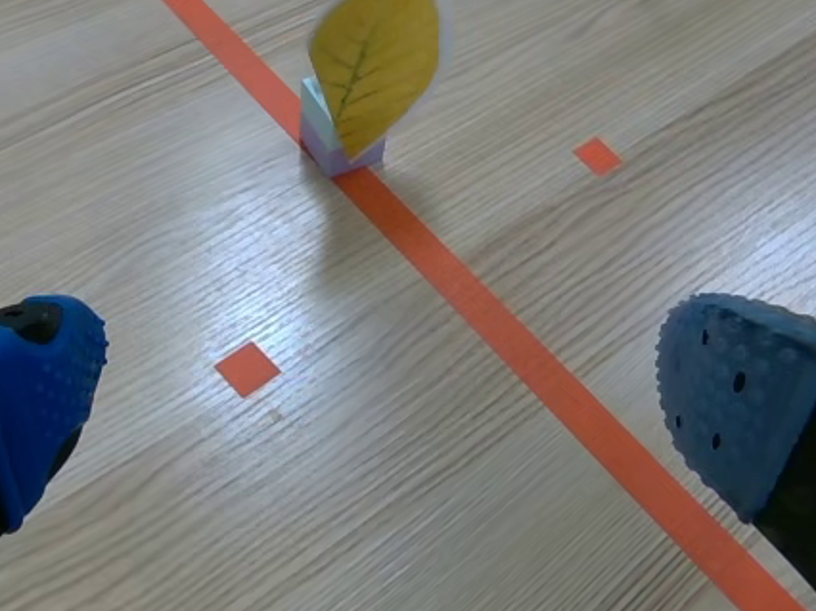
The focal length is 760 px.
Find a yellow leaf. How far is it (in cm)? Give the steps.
Pixel: (374, 52)
Opposite edges: (326, 96), (438, 6)
Size in the image = sqrt((438 - 326)**2 + (96 - 6)**2) = 144 px
Actual size ~ 6.0 cm
Depth = focal length * actual size / size in the image = 760 * 6.0 / 144 = 31.7 cm
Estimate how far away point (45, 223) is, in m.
0.35
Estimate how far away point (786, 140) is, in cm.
40.2
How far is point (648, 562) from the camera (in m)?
0.28
